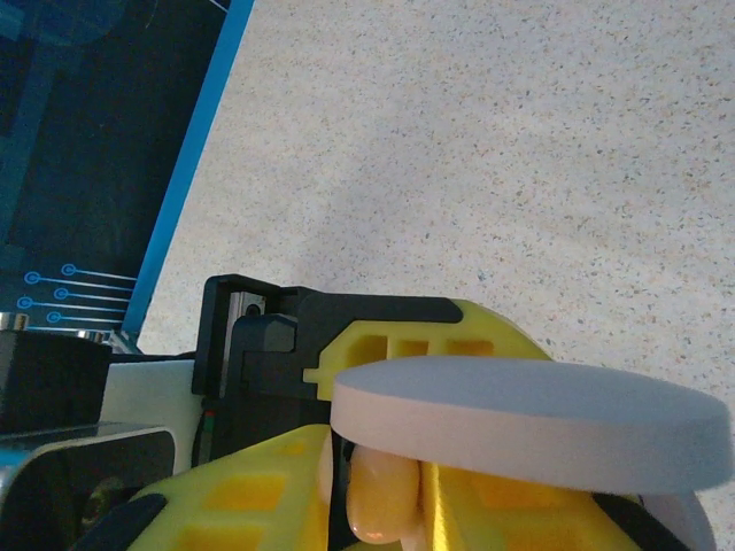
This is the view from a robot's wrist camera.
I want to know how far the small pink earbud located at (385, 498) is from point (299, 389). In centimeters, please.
approx. 3.3 centimeters
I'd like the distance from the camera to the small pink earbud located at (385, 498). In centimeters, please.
approx. 8.6 centimeters
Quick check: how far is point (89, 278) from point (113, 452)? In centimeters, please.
approx. 68.8 centimeters
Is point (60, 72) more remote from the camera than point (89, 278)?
no
